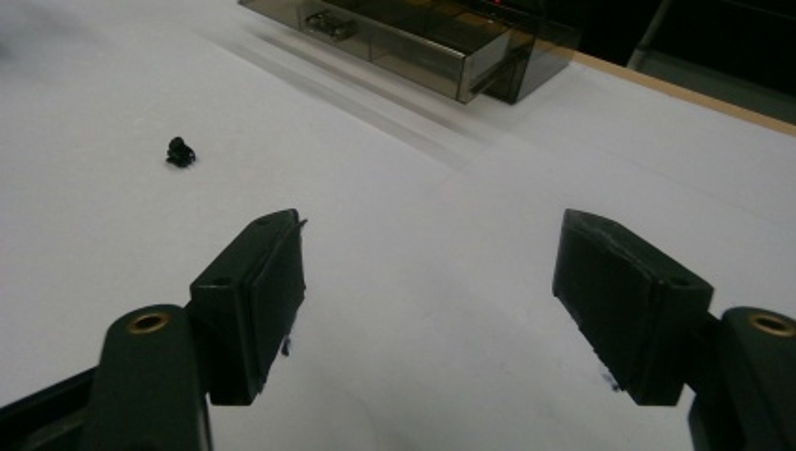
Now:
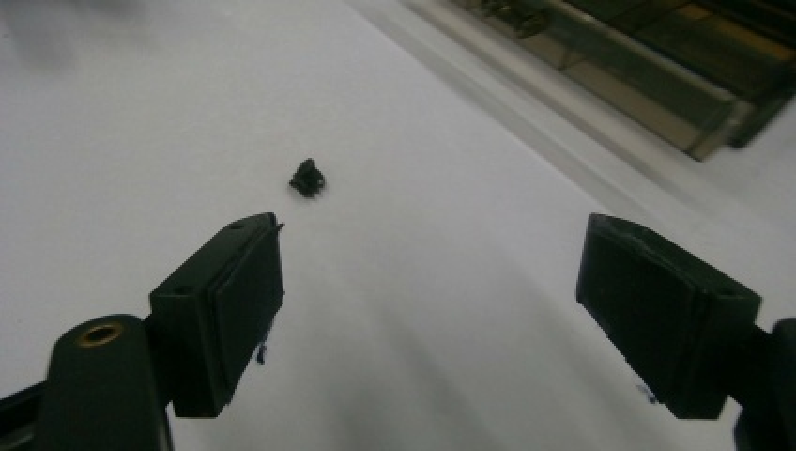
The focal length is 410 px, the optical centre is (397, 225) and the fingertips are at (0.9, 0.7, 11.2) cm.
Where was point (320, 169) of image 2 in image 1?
[188, 145]
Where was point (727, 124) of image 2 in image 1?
[465, 76]
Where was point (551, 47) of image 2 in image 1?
[358, 46]
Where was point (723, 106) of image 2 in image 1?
[461, 63]
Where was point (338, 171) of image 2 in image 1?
[206, 148]
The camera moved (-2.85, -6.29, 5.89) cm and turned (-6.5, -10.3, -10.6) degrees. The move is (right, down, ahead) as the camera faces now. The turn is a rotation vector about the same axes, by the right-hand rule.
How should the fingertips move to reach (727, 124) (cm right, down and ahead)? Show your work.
Same point in image 1: (465, 76)
Lens distortion: small
With the camera's turn undone = (465, 76) rotated by (6.5, 10.3, 10.6) degrees = (584, 35)
Disparity in x = 584 - 727 = -143 px
Pixels from centre = 584 - 397 = 187 px
Depth = (focal length * move right - pixels from centre * move ahead) / disparity = (410 * (-2.85) - 187 * 5.89) / (-143) = (-1168.5 - 1101.43) / (-143) = -2269.93 / (-143) = 15.9 cm
Right of the camera ~ 13.0 cm
Down from the camera ~ -3.9 cm
From the fingertips = (right, down, depth) - fingertips = (13.0, -3.9, 15.9) - (0.9, 0.7, 11.2) = (12.1, -4.6, 4.7) cm
Would the fingertips close on that exact spot? no
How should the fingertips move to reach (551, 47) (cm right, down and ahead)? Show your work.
Same point in image 1: (358, 46)
Lens distortion: small
With the camera's turn undone = (358, 46) rotated by (6.5, 10.3, 10.6) degrees = (472, -11)
Disparity in x = 472 - 551 = -79 px
Pixels from centre = 472 - 397 = 75 px
Depth = (focal length * move right - pixels from centre * move ahead) / disparity = (410 * (-2.85) - 75 * 5.89) / (-79) = (-1168.5 - 441.75) / (-79) = -1610.25 / (-79) = 20.4 cm
Right of the camera = (x - centre x) * depth / focal length = (551 - 397) * 20.4 / 410 = 7.7 cm
Down from the camera = (y - centre y) * depth / focal length = (47 - 225) * 20.4 / 410 = -8.9 cm
From the fingertips = (right, down, depth) - fingertips = (7.7, -8.9, 20.4) - (0.9, 0.7, 11.2) = (6.8, -9.6, 9.2) cm
Would the fingertips close on that exact spot? no
